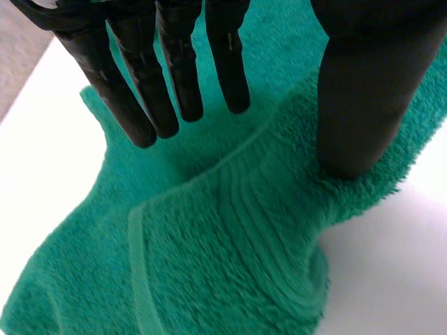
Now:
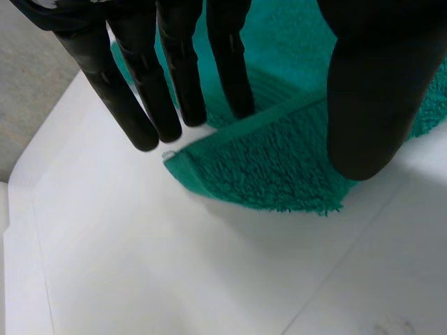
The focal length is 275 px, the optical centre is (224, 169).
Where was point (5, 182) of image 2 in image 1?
out of view
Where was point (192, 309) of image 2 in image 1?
out of view
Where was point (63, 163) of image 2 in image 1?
out of view
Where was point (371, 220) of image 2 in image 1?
out of view
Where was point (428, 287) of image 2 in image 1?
out of view
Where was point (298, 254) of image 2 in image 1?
out of view
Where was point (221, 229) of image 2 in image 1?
out of view
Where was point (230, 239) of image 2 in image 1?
out of view
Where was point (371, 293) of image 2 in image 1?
out of view
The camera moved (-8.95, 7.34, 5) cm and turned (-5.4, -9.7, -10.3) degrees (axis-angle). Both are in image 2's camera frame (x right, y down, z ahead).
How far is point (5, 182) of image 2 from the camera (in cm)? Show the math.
Match in image 1: out of view, so can't triangulate
Estimated depth ≈ 51.3 cm
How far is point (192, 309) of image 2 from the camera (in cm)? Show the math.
Match in image 1: out of view, so can't triangulate
Estimated depth ≈ 16.0 cm
